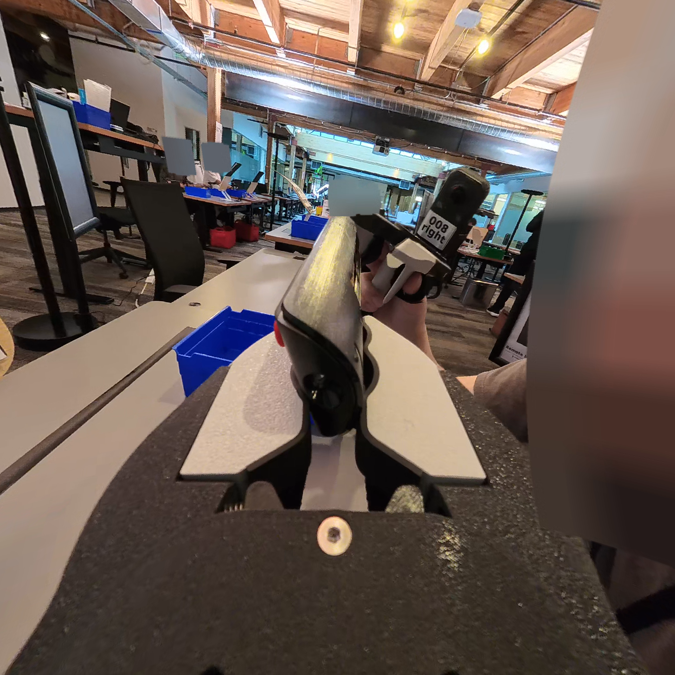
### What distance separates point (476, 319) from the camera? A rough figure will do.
375 cm

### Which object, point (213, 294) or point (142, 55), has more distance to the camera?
point (142, 55)

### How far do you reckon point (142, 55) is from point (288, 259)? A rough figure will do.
629 cm

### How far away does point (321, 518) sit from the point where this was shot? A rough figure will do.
5 cm

